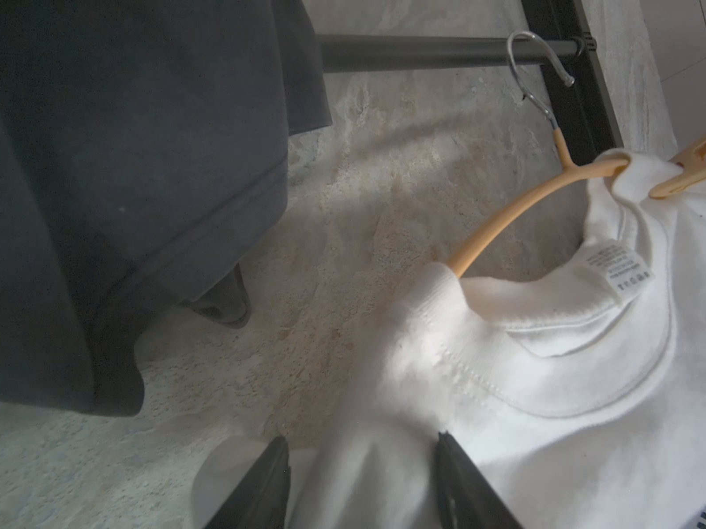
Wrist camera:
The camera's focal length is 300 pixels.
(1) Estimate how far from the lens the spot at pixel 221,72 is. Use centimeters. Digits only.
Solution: 11.6
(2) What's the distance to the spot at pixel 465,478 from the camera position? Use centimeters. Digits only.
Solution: 7.0
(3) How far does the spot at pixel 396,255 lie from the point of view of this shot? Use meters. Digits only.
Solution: 0.219
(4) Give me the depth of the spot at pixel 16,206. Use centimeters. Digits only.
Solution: 8.9
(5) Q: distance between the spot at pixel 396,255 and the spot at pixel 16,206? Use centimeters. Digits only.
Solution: 18.3
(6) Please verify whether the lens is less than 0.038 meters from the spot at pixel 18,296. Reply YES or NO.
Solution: NO
